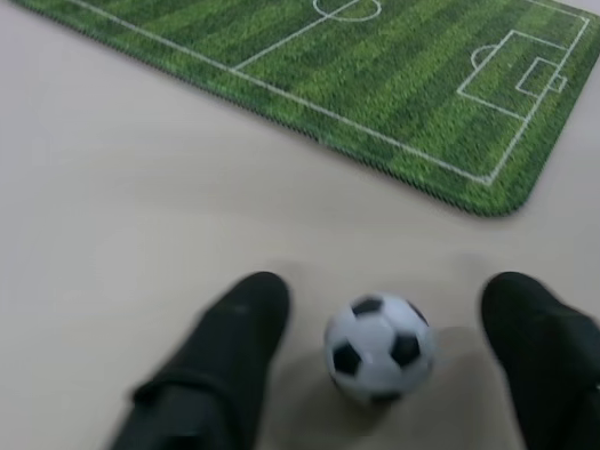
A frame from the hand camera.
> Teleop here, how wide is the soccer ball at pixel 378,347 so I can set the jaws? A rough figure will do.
approx. 24mm
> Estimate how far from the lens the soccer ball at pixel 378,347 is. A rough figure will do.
approx. 93mm
